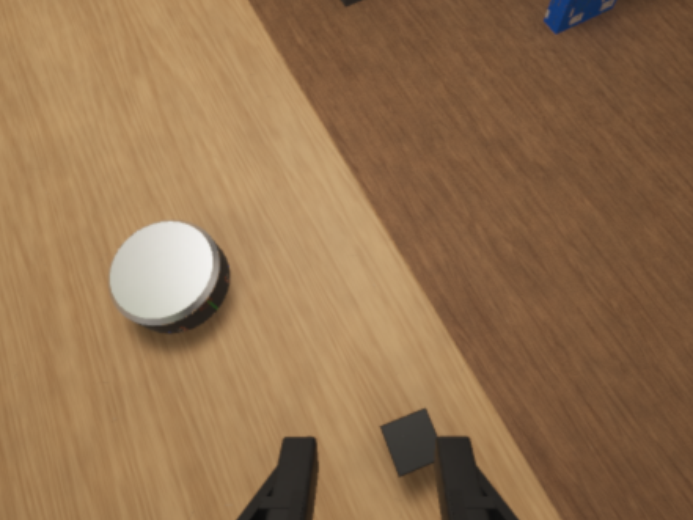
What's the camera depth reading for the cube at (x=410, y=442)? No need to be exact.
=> It's 30 cm away.
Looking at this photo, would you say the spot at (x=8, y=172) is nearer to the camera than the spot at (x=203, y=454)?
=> nope
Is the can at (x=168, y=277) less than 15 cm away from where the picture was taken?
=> nope
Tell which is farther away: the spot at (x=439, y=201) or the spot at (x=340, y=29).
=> The spot at (x=340, y=29) sits farther back.
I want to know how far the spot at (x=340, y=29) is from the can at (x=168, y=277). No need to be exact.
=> Straight line: 117 cm.
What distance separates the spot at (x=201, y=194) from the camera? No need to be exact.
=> About 42 cm from the camera.
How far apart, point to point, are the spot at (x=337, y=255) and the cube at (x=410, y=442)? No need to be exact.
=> About 16 cm, straight-line.
